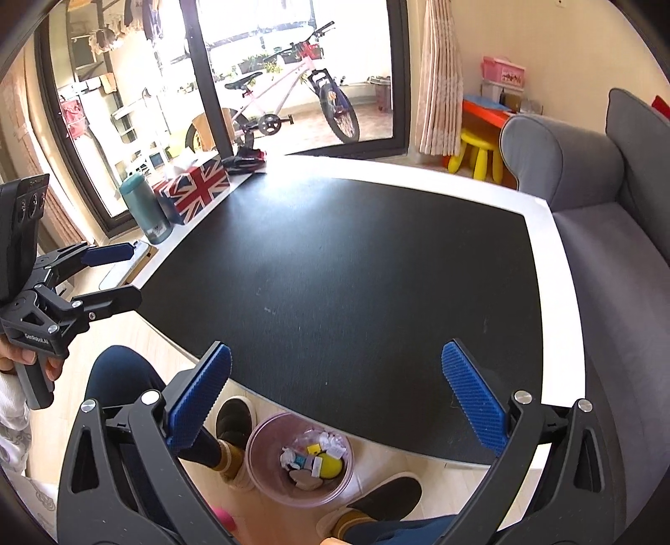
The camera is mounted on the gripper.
<question>What's the depth to the spot at (493, 146)? (in inches) Use a full sentence.</question>
<answer>By my estimate, the spot at (493, 146) is 41.3 inches from the camera.</answer>
<question>What's the depth to the spot at (519, 369)? (in inches) Use a full sentence.</question>
<answer>By my estimate, the spot at (519, 369) is 9.0 inches from the camera.</answer>
<question>What's the depth to the spot at (269, 213)? (in inches) Use a full sentence.</question>
<answer>By my estimate, the spot at (269, 213) is 18.8 inches from the camera.</answer>
<question>What's the depth to the bin at (300, 459)? (in inches) Use a full sentence.</question>
<answer>By my estimate, the bin at (300, 459) is 20.7 inches from the camera.</answer>
